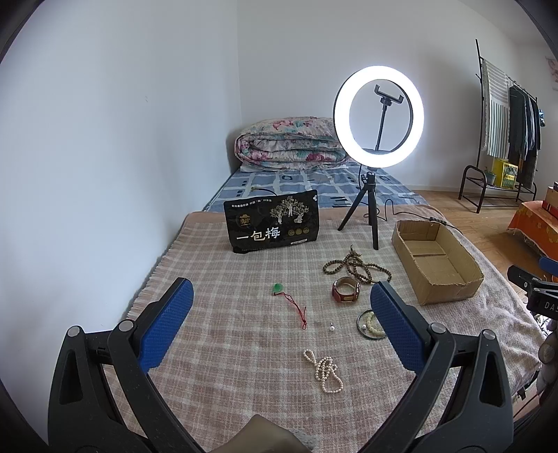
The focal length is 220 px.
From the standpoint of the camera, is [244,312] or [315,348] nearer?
[315,348]

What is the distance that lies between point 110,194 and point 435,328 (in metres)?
0.51

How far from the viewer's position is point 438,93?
4.475 feet

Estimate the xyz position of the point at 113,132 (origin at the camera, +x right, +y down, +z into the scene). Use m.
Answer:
(-0.358, -0.187, 0.331)

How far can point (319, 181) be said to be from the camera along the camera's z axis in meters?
1.12

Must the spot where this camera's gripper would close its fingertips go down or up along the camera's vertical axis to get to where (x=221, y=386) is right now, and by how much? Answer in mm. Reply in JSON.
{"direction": "down", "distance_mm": 219}

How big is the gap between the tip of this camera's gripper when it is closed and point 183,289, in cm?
5.9

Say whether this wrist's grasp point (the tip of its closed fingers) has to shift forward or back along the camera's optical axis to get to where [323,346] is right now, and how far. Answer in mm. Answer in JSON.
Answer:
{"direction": "forward", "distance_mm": 179}

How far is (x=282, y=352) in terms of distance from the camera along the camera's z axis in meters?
0.30

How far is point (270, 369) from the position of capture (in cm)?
27.7

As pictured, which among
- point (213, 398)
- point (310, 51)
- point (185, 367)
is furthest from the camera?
point (310, 51)

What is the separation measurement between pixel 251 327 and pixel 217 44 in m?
1.34

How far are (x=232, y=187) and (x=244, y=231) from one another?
62.0cm

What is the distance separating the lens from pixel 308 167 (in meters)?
1.33

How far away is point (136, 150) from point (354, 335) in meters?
0.62

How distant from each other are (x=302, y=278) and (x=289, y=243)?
13.1 cm

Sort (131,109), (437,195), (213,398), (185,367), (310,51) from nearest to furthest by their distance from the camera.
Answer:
(213,398), (185,367), (131,109), (310,51), (437,195)

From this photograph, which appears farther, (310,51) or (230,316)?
(310,51)

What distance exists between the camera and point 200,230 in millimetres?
667

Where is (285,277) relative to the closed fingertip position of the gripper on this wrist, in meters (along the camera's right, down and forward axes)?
(0.013, 0.095, 0.337)

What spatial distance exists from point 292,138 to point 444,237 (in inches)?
39.62

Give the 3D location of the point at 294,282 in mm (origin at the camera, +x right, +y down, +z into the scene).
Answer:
(32, 137, 456)

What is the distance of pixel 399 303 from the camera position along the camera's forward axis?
8.0cm

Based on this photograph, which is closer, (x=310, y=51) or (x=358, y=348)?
(x=358, y=348)

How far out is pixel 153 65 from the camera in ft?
1.36

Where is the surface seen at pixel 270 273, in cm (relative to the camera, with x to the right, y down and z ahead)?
(-2.2, 12.4, 48.1)

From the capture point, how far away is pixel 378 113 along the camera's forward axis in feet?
5.14
